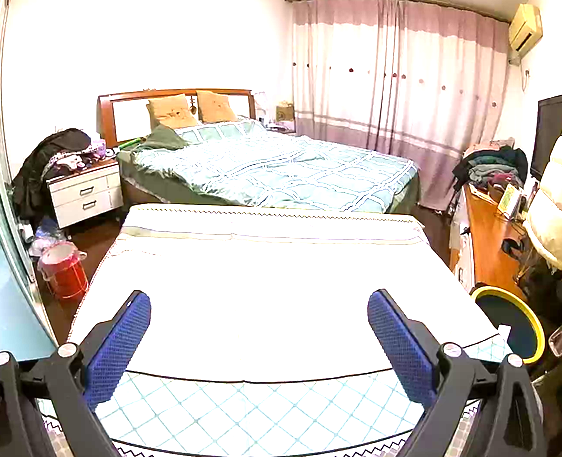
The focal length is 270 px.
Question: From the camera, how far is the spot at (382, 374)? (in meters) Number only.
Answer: 0.26

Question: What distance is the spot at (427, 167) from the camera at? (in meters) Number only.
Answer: 2.72

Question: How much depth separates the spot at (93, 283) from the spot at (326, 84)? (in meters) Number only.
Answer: 2.80

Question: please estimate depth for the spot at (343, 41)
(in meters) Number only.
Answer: 2.74

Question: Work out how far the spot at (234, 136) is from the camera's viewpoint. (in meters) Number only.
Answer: 2.41

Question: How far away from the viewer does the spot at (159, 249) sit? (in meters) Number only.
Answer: 0.43

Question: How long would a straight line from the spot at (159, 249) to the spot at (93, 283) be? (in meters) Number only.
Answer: 0.13

